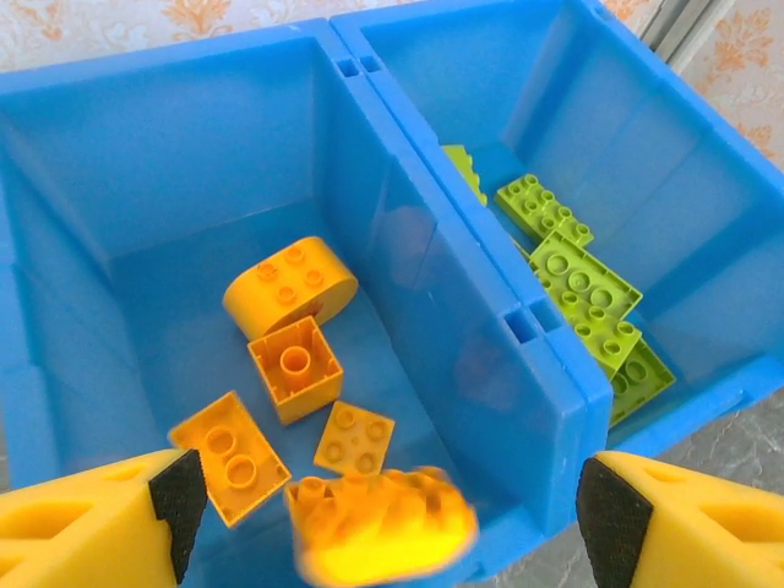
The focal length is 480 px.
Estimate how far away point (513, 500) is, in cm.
19.3
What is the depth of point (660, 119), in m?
0.247
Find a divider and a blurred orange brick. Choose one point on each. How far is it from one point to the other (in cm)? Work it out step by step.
Divider: at (417, 245), depth ≈ 20.0 cm
Blurred orange brick: at (381, 526), depth ≈ 15.9 cm
Gap in the image plane ≈ 9.8 cm
Depth gap = 20.0 - 15.9 = 4.1 cm
Straight-line distance = √(gap in the image plane² + depth gap²) = √(9.8² + 4.1²) = 10.6 cm
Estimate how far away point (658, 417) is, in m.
0.218
